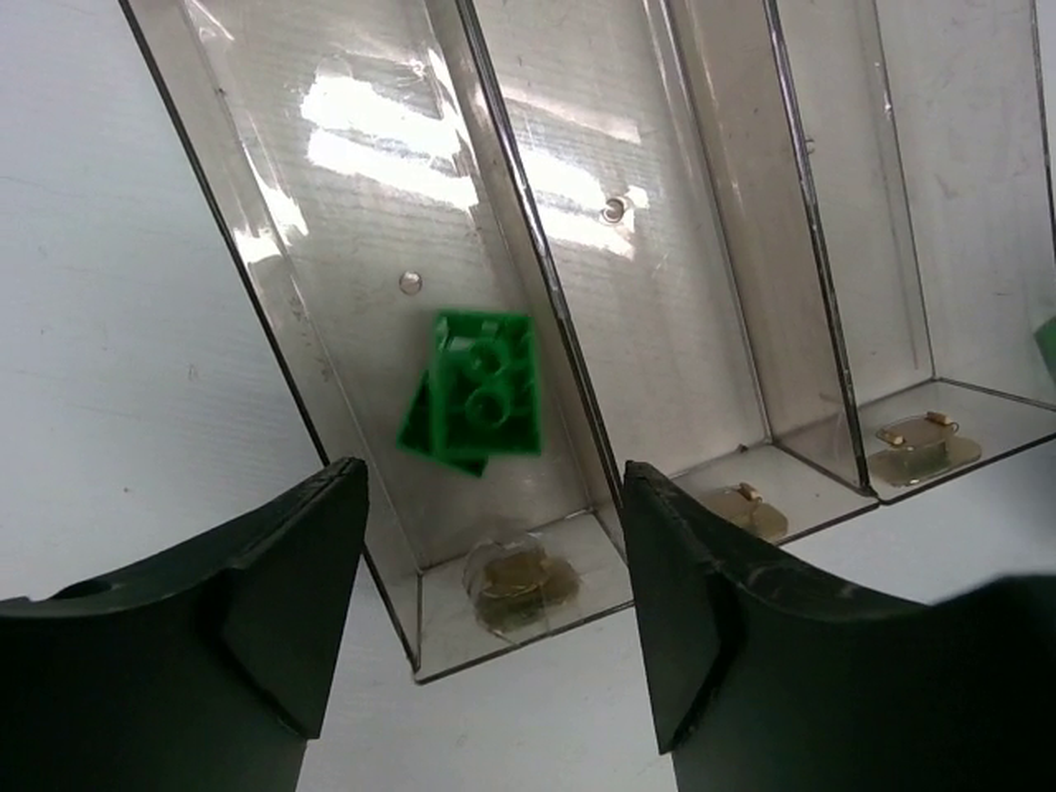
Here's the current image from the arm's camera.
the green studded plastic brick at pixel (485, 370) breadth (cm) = 3.3
